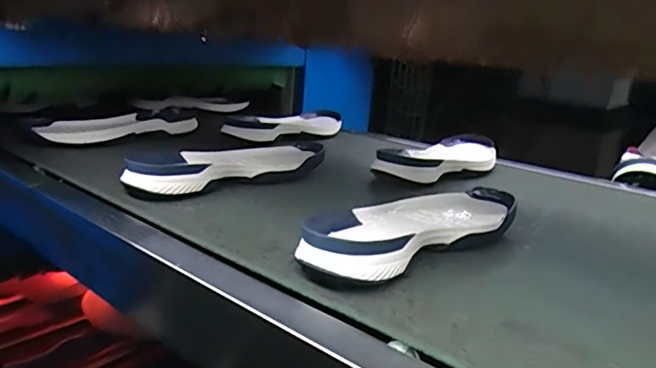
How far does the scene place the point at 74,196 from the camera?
0.737 metres

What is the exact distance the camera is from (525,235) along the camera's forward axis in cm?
68.8

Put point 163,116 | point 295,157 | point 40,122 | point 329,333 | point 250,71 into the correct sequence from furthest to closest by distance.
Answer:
point 250,71 → point 163,116 → point 40,122 → point 295,157 → point 329,333

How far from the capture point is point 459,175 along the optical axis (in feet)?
3.111

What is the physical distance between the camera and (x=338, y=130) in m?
1.299

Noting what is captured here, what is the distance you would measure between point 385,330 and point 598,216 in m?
0.497

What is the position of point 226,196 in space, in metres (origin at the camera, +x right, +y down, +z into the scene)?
(-0.143, 0.018, 0.746)

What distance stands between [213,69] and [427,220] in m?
0.760

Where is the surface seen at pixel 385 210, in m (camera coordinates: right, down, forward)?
(0.071, 0.032, 0.645)

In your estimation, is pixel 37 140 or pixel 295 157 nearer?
pixel 295 157

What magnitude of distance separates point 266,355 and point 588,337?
381mm

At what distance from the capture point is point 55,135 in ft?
3.288

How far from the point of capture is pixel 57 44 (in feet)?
2.521

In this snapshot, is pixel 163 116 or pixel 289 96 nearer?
pixel 163 116

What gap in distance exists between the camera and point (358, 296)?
484 mm

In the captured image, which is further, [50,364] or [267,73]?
[267,73]

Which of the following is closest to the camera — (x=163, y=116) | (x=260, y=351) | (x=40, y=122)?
(x=260, y=351)

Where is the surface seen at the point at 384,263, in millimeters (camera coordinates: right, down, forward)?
(54, 75, 500)

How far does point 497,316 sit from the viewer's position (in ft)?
1.515

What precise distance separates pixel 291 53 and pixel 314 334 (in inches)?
41.25

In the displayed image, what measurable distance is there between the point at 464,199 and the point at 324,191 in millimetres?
216

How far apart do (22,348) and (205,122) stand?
648mm

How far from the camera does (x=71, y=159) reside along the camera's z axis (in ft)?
3.194
